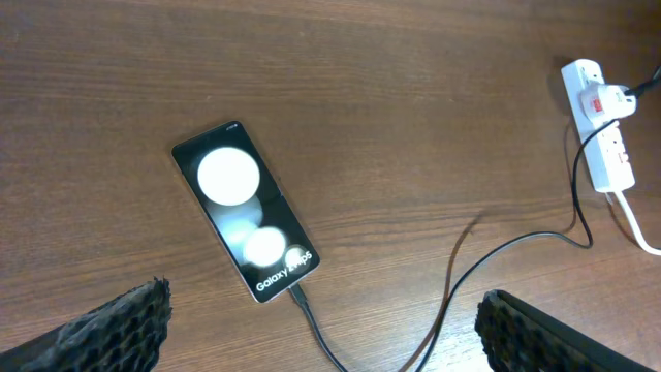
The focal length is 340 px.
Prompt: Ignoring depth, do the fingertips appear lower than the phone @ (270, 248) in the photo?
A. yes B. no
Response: A

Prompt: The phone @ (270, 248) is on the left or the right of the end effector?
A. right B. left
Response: B

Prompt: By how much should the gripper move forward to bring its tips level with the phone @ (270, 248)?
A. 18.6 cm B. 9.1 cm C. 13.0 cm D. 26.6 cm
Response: A

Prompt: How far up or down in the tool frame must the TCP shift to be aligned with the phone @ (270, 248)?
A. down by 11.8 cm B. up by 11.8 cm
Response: A

